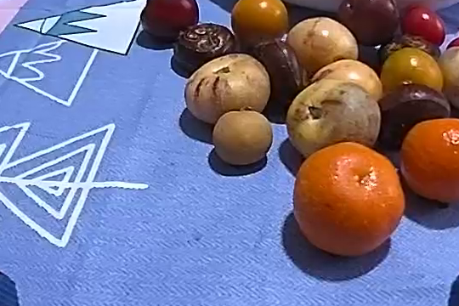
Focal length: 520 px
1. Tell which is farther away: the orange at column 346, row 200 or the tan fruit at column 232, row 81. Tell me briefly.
The tan fruit is further away.
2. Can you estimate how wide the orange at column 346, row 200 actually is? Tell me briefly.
roughly 4.6 centimeters
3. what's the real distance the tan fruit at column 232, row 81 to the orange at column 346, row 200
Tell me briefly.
About 9.9 centimeters, straight-line.
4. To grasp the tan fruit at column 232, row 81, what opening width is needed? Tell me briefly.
Something like 4.5 centimeters.
